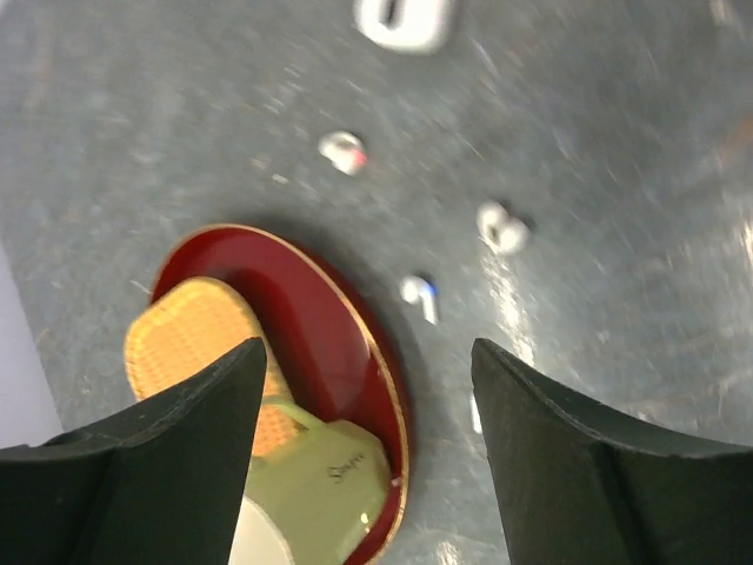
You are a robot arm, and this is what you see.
- gap fingertips the white earbud at [417, 288]: 5.5in
